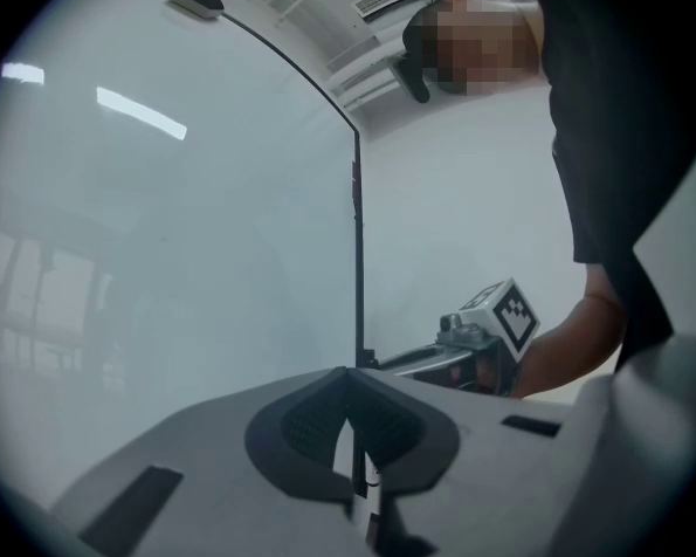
Seen from the camera, pixel (487, 233) lies at a depth of 68.4 cm.
The range from the camera to pixel (372, 234) is 105.9 cm.
Relative to the camera, pixel (345, 375) sits at a depth of 9.9 cm.
